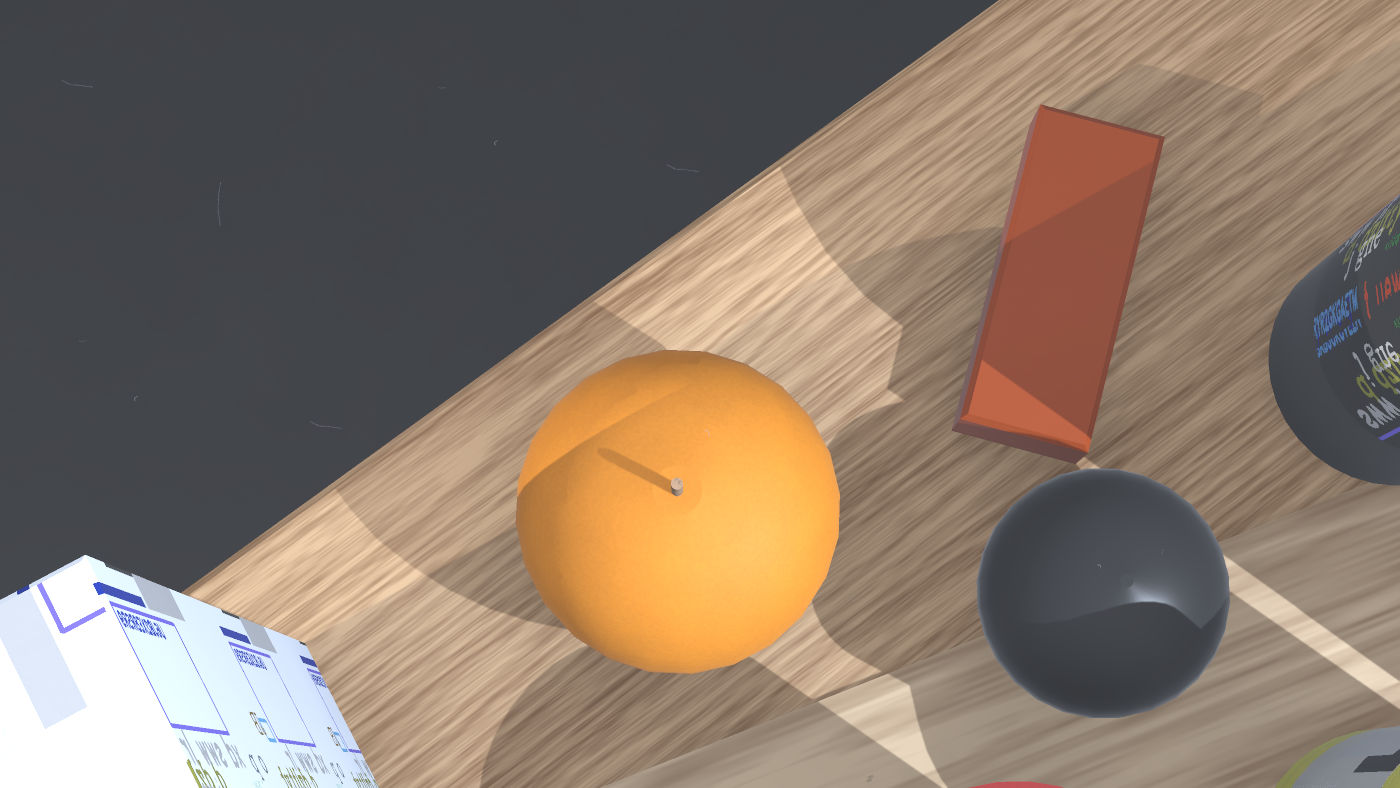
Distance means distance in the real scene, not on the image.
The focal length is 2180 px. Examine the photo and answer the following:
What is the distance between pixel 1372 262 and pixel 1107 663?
0.334ft

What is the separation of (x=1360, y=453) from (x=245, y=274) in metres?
0.933

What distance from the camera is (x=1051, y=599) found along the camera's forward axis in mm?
472

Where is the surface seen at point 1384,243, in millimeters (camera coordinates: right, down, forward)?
(141, -31, 448)

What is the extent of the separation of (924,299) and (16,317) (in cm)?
91.6

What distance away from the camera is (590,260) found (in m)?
1.332

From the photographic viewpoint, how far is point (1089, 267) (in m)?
0.520

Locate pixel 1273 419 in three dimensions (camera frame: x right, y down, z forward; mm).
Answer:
(141, 6, 534)

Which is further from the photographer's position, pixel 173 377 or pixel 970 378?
pixel 173 377

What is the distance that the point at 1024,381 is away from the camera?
51.5cm

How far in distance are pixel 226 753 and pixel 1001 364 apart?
22.7cm

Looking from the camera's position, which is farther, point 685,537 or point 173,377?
point 173,377

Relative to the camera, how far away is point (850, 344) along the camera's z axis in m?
0.537

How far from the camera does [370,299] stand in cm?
132.7

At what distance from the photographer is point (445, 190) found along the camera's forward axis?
134.0 cm

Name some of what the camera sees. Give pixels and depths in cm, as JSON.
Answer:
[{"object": "block", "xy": [1058, 285], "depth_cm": 51.9}]

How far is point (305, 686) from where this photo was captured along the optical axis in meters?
0.484

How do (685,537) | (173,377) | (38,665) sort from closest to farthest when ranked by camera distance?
(38,665)
(685,537)
(173,377)
